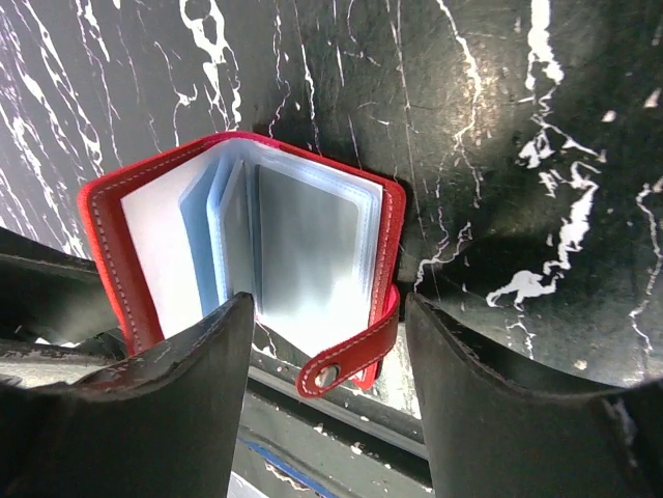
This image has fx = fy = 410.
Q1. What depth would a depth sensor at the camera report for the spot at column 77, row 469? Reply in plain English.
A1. Around 52 mm.

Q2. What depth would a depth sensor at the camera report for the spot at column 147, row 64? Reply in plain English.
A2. Around 199 mm.

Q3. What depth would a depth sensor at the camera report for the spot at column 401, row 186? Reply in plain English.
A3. Around 138 mm.

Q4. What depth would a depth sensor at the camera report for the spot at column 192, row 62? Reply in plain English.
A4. Around 178 mm.

